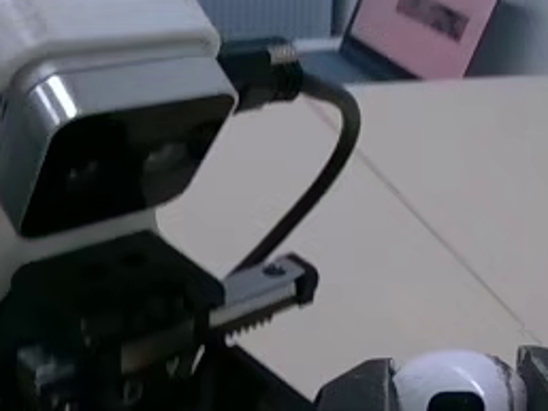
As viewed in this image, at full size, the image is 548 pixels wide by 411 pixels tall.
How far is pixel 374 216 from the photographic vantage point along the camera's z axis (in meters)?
0.523

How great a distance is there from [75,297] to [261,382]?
0.047m

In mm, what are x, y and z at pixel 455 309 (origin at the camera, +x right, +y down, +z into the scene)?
(97, 56, 439)

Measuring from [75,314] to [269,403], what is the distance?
1.97 inches

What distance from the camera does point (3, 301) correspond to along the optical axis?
187 mm

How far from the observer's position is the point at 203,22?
17.1 centimetres

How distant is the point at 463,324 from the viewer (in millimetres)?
428

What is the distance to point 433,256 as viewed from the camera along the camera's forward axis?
19.08 inches

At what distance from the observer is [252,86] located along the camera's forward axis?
0.192m

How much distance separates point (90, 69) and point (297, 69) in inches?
2.35

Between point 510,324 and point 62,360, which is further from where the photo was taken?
point 510,324

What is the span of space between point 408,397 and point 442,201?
1.534 feet

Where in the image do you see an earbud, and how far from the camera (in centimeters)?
[453,407], 9.1 centimeters

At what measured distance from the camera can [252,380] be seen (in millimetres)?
197

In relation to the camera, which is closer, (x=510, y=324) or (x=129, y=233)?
(x=129, y=233)

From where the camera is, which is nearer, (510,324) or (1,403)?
(1,403)

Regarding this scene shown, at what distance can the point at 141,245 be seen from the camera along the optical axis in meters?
0.198

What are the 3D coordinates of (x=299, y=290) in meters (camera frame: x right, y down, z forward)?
(0.007, 0.023, 0.222)
